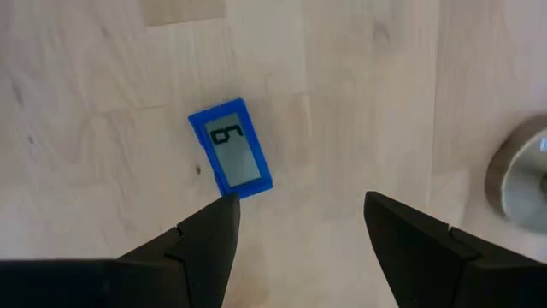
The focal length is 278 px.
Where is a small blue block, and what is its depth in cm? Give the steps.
Position in the image: (228, 149)
Edges: (215, 106), (247, 195)
Span in the image = √((247 - 215)² + (195 - 106)²) = 95 px
True span ≈ 6.0 cm
Depth = focal length × true span / span in the image = 278 × 6.0 / 95 = 17.6 cm
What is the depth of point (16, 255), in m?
0.181
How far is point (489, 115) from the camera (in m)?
0.210
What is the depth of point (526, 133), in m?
0.212
